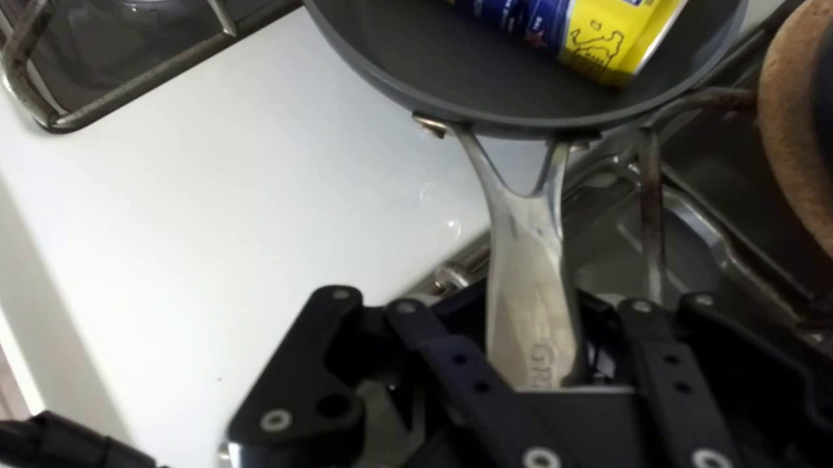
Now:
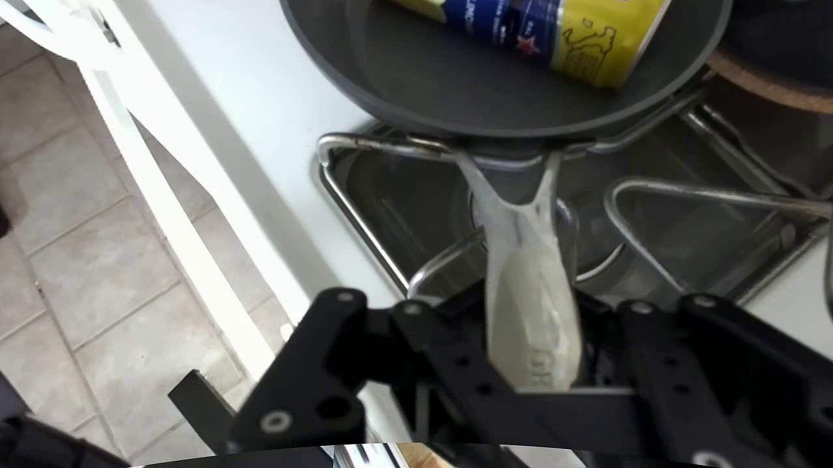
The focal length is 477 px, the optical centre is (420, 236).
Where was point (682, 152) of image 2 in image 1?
hidden
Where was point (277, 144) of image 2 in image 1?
[171, 411]
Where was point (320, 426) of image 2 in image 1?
on the gripper
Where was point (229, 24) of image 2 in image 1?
[110, 197]
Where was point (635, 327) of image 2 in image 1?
on the gripper
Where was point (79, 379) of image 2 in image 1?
out of view
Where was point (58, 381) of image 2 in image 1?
out of view
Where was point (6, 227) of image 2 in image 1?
out of view
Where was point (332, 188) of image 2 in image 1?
out of view
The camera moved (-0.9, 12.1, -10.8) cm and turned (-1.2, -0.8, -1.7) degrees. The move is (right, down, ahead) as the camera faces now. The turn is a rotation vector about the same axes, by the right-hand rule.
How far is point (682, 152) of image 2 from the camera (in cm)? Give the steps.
Same point in image 1: hidden, so can't triangulate
Depth by eye ≈ 30.1 cm
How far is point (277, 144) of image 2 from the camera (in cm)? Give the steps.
Same point in image 1: (171, 411)
Lens distortion: small
With the camera's turn undone = (171, 411) rotated by (1.2, 0.8, 1.7) degrees = (176, 391)
Shift in y = 391 - 144 = 247 px
Pixels from centre = 391 - 236 = 155 px
Depth = (focal length · move down - pixels from centre · move ahead) / shift = (477 · 12.1 - 155 · (-10.8)) / 247 = (5771.7 - (-1674)) / 247 = 7445.7 / 247 = 30.1 cm
